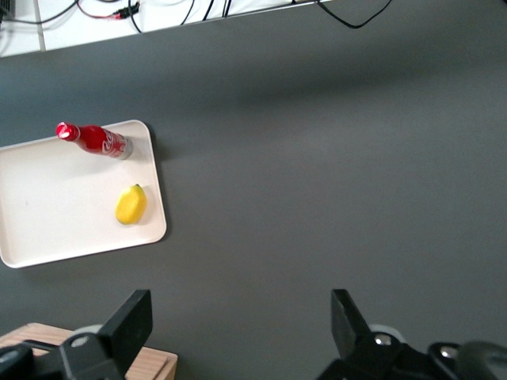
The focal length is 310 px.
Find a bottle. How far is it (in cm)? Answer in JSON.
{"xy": [93, 138], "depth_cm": 52.5}
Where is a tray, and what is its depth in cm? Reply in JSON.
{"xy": [60, 190], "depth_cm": 67.2}
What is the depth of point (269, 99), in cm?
65.5
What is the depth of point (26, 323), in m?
0.672
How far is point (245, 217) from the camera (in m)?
0.653
